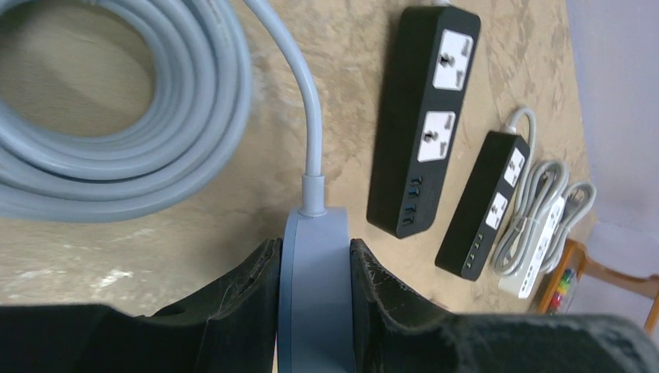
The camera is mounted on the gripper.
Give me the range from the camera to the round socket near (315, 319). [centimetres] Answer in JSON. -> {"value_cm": 11.1}
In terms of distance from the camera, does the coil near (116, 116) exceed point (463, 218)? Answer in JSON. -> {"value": false}
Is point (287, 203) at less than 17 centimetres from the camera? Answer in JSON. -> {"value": false}
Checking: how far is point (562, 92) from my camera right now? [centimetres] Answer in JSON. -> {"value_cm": 46.3}
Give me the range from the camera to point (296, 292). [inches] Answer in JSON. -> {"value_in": 4.5}
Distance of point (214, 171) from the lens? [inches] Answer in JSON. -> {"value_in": 5.9}
